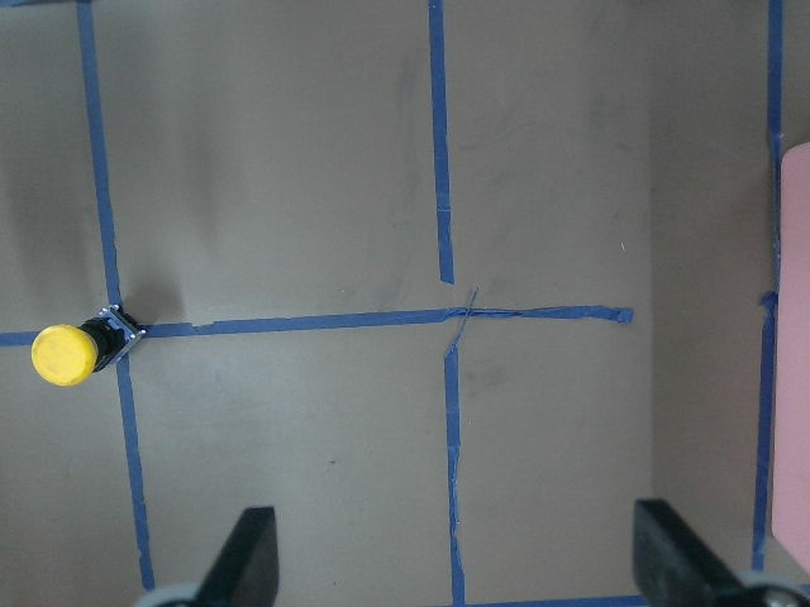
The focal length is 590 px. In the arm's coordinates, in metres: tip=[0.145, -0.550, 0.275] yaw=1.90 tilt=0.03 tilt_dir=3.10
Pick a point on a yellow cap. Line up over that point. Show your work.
Yellow cap: at (63, 350)
Spot straight below the gripper: (422, 356)
Error right in the picture ≈ -0.218 m
Error up in the picture ≈ 0.021 m
Picture right, in the arm's axes = (cos(yaw), sin(yaw)) = (cos(1.90), sin(1.90)) = (-0.323, 0.946)
Picture up, in the arm's axes = (-sin(yaw), cos(yaw)) = (-0.946, -0.323)
Move = error right · picture right + error up · picture up = -0.218 · (-0.323, 0.946) + 0.021 · (-0.946, -0.323) = (0.051, -0.213) m
Goal = tip + move = (0.145, -0.550) + (0.051, -0.213) = (0.196, -0.763) m
Distance to move = √(0.051² + (-0.213)²) = 0.219 m
Already lined up (within 0.02 m)? 0.219 ≥ 0.02, so no
